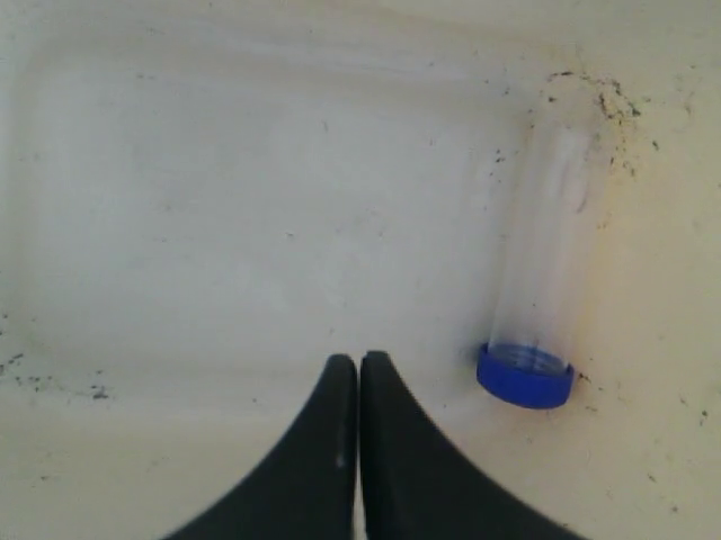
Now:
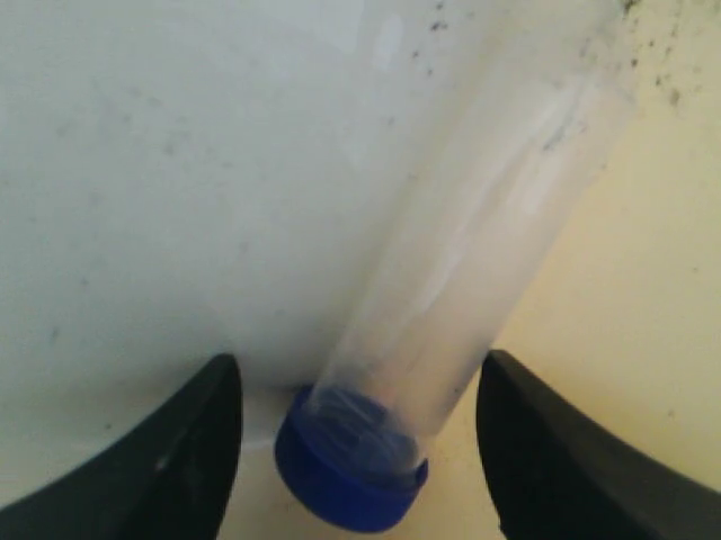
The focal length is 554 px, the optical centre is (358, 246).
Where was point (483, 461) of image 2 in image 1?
on the gripper
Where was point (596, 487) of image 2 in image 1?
on the gripper
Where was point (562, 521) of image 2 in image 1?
on the gripper
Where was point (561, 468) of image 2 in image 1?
on the gripper
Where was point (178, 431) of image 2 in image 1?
on the gripper
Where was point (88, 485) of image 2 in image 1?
on the gripper
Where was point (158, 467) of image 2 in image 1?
on the gripper
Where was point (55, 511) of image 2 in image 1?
on the gripper
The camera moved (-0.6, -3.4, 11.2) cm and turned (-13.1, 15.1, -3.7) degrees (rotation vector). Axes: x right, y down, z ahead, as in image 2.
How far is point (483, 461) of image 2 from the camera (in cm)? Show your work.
Same point in image 1: it moves with the camera, so can't triangulate
Depth by eye ≈ 11.6 cm
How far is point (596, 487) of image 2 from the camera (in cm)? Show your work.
Same point in image 1: it moves with the camera, so can't triangulate
Depth by eye ≈ 7.0 cm
